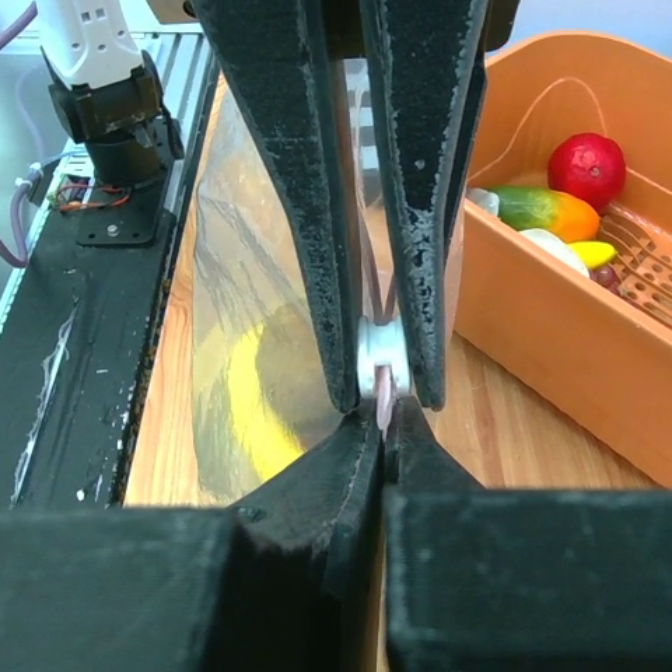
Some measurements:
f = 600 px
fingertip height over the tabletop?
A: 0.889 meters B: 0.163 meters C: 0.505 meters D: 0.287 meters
D
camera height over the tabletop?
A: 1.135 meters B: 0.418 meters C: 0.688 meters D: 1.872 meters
B
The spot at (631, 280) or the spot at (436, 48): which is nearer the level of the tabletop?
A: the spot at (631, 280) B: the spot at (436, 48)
A
